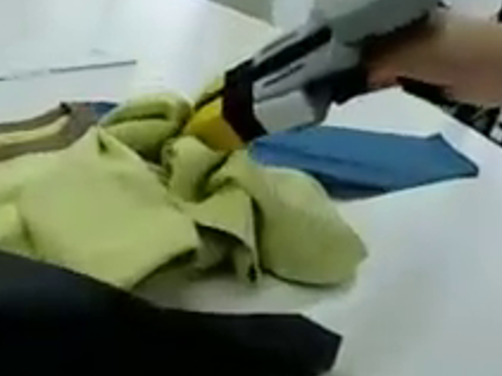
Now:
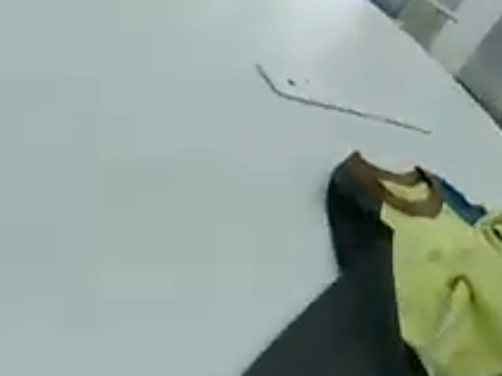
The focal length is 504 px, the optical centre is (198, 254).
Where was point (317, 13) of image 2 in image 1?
[21, 3]
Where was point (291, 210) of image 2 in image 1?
out of view
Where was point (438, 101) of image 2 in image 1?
[175, 30]
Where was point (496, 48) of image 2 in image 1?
out of view
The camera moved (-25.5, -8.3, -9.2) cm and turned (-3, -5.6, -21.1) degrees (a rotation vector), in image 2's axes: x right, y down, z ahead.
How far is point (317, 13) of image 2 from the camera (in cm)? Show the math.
Match in image 1: (21, 3)
Lens distortion: too large to triangulate
Estimated depth: about 78.8 cm
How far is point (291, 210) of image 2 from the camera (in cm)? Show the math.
Match in image 1: out of view, so can't triangulate
Estimated depth: about 34.9 cm
